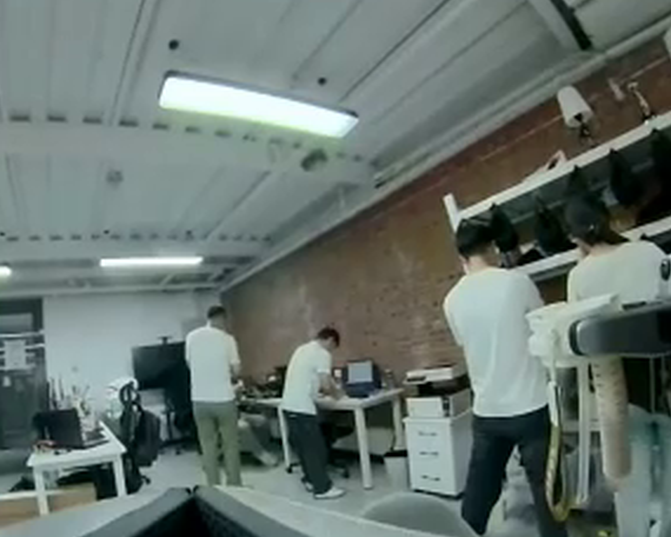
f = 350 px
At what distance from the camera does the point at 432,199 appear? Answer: About 3479 millimetres.
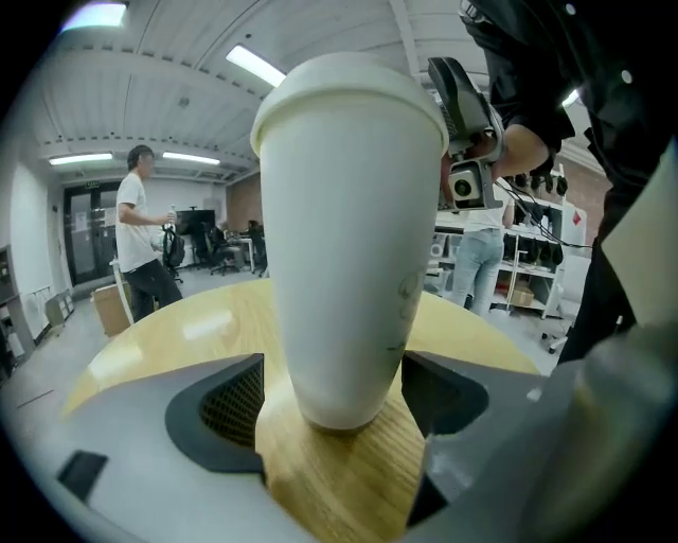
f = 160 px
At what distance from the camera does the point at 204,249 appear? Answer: About 3967 millimetres.
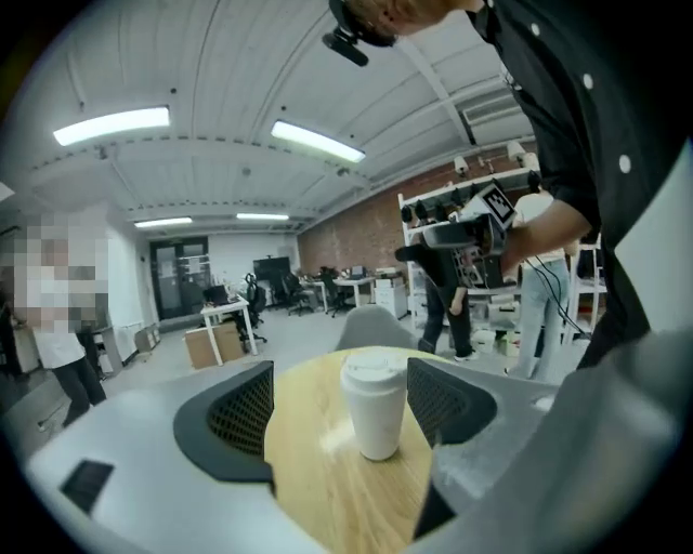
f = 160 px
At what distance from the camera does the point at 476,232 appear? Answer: About 182 millimetres.
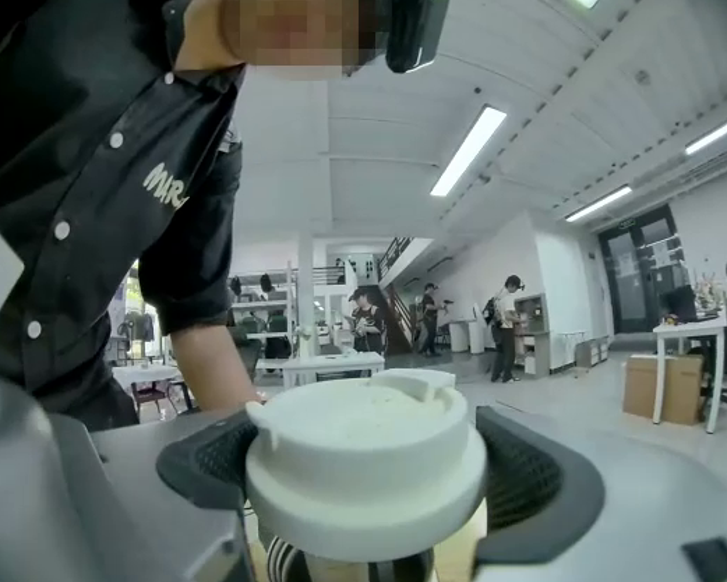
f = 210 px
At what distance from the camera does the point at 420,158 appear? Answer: About 2301 millimetres.
